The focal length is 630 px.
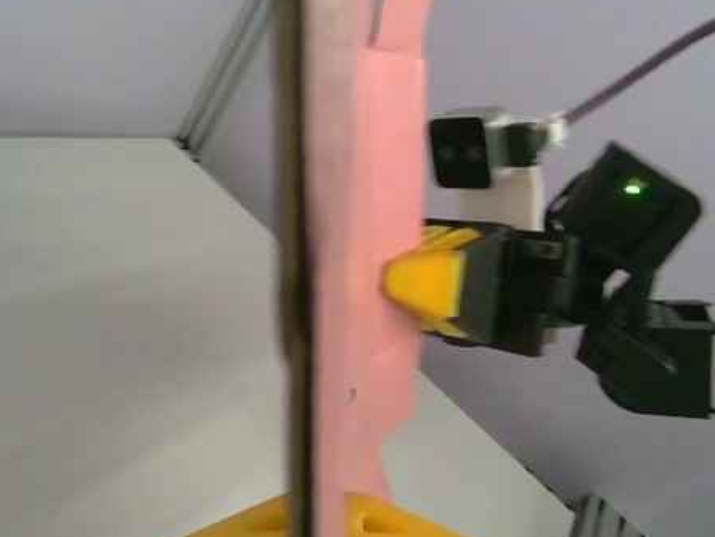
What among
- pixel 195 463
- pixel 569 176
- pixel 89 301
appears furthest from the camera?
pixel 569 176

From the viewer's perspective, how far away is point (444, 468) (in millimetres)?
616

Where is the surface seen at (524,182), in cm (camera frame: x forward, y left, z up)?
(35.4, -9.2, 4.7)

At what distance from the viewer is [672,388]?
38.2 centimetres

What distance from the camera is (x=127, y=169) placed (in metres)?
0.732

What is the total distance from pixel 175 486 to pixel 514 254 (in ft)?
0.912

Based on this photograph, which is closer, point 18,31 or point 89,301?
point 89,301

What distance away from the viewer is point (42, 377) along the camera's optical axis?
43.9 centimetres

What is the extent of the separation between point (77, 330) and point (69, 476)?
5.48 inches

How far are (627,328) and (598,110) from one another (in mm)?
380

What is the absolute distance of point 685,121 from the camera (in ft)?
2.147

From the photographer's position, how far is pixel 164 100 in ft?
2.891

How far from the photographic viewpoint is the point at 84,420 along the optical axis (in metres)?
0.429

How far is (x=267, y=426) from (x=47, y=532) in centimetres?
20.5

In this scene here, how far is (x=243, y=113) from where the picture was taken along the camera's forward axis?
35.38 inches

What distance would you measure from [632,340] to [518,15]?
0.461 m

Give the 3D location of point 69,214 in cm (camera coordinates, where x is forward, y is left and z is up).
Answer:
(60.3, 28.1, 5.3)

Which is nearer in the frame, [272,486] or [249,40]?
[272,486]

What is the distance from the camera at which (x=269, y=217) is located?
0.908m

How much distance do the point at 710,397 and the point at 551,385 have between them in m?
0.404

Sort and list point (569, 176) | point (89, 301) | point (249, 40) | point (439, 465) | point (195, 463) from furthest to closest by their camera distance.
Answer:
point (249, 40), point (569, 176), point (439, 465), point (89, 301), point (195, 463)

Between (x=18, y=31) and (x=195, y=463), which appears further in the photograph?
(x=18, y=31)

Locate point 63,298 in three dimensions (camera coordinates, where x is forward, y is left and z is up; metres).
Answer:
(0.511, 0.245, -0.025)
